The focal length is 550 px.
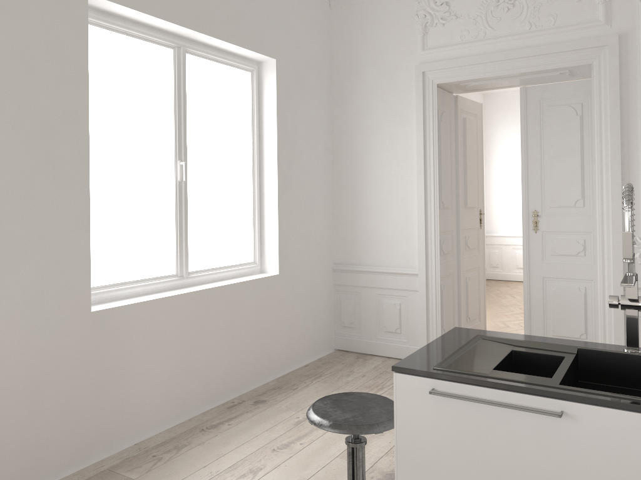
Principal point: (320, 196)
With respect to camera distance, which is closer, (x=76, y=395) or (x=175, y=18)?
(x=76, y=395)

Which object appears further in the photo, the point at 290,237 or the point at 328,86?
the point at 328,86

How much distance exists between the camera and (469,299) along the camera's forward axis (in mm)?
5365

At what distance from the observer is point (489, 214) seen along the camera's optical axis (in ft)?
31.8

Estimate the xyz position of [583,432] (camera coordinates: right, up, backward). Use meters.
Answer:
(0.70, -0.63, -1.48)

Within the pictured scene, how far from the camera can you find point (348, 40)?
5.21 meters

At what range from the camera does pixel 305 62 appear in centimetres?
493

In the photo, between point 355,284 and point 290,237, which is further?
point 355,284

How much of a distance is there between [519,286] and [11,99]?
26.2 ft

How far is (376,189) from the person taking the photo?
16.6 ft

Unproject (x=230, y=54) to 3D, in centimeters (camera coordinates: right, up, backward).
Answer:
(-71, 112, -436)

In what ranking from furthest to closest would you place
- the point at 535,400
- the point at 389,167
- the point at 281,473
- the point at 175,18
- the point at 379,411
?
the point at 389,167, the point at 175,18, the point at 281,473, the point at 379,411, the point at 535,400

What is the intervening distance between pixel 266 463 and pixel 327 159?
113 inches

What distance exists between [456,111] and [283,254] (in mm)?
2157

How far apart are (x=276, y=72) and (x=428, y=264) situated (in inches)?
81.5

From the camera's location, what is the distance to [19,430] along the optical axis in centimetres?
271

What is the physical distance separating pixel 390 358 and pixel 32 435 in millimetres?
3018

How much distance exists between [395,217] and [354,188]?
0.49m

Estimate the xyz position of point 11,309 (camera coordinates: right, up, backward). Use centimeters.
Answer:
(-150, -55, -269)

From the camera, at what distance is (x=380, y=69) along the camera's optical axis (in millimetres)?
5036

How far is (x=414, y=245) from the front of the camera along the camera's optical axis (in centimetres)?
486

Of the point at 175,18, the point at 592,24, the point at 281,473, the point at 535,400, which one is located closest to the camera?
the point at 535,400

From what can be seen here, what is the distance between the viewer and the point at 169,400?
11.6ft
